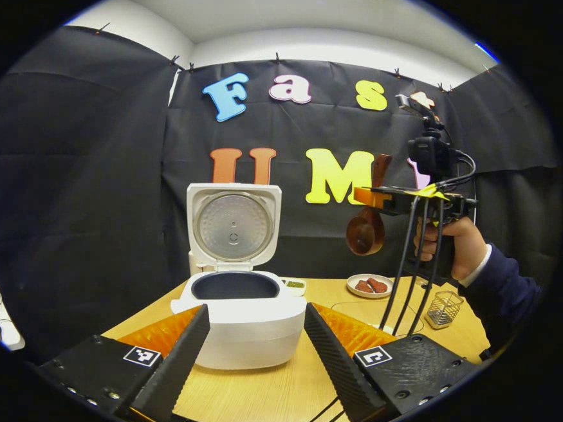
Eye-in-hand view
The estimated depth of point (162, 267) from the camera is 85 centimeters.
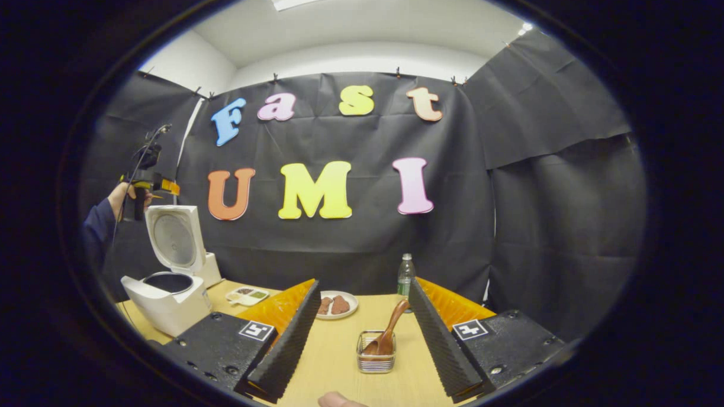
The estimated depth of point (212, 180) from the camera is 76 centimeters.
